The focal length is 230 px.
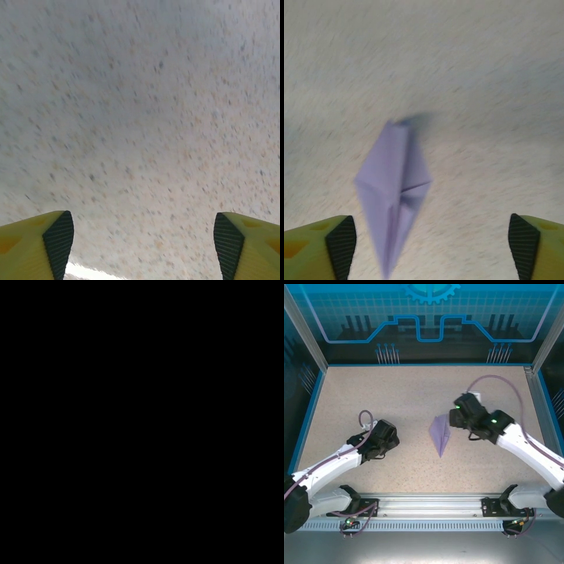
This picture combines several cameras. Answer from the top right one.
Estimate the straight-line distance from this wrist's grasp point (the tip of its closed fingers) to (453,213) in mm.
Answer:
217

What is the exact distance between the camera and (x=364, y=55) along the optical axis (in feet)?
1.279

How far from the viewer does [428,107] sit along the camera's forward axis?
346mm

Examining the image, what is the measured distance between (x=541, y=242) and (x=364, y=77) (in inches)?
14.30

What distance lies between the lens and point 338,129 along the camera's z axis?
1.170 feet

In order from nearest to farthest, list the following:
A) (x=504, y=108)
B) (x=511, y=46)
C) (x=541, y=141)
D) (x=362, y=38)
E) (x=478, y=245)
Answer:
(x=478, y=245) < (x=541, y=141) < (x=504, y=108) < (x=511, y=46) < (x=362, y=38)

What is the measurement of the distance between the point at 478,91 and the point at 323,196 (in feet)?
0.897

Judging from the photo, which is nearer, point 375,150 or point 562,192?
point 562,192

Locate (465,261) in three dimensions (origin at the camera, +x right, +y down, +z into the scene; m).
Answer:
(0.051, 0.150, 0.279)

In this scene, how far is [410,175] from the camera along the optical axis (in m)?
0.320

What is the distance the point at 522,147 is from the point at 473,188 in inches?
3.49

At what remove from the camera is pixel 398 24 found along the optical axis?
1.308 ft

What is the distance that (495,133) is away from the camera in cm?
32.0

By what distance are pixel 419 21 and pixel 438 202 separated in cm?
30.4

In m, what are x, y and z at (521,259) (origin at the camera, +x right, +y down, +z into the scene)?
(0.036, 0.044, 0.082)

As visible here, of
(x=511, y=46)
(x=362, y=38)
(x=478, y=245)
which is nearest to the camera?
(x=478, y=245)

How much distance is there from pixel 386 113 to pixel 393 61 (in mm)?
91

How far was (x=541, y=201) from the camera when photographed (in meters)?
0.286

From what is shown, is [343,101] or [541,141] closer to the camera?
[541,141]

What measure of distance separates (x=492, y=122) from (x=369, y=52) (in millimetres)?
235

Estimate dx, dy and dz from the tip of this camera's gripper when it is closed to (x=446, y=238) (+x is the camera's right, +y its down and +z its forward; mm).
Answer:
(25, 90, 197)

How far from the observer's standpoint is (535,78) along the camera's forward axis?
336mm

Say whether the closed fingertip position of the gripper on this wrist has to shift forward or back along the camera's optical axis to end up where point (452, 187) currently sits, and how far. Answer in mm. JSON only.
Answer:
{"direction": "forward", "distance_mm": 215}

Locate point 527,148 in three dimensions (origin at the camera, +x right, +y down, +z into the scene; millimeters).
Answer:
(142, 12, 308)

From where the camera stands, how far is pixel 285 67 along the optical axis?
1.335 ft

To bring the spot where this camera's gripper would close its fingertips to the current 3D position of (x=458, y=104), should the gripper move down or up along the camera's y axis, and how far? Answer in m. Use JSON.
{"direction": "up", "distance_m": 0.089}
